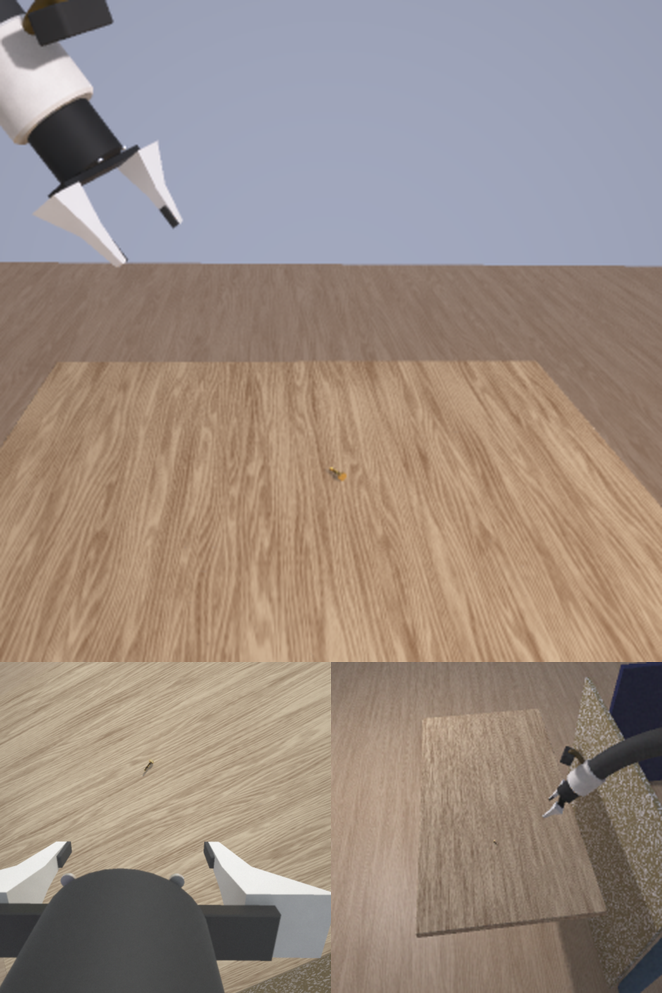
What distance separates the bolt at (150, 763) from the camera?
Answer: approx. 15 inches
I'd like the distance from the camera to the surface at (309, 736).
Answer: approx. 14 inches
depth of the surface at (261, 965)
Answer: approx. 12 inches
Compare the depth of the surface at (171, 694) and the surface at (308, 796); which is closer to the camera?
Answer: the surface at (308, 796)
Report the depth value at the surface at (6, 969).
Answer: approx. 14 inches
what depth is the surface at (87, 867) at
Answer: approx. 14 inches
